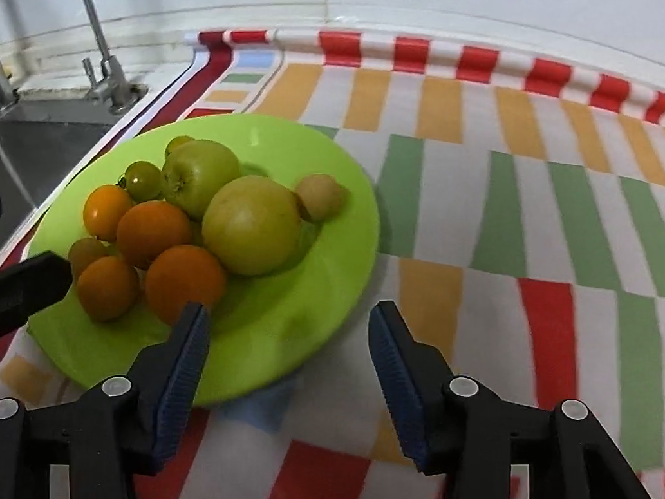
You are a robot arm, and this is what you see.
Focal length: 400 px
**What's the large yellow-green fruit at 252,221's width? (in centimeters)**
roughly 4.8 centimeters

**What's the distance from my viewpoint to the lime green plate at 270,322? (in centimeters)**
roughly 18.1 centimeters

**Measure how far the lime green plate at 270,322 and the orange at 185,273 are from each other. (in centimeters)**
roughly 4.6 centimeters

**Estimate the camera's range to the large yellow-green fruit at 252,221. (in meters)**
roughly 0.185 meters

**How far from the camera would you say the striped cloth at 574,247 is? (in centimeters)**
roughly 20.0 centimeters

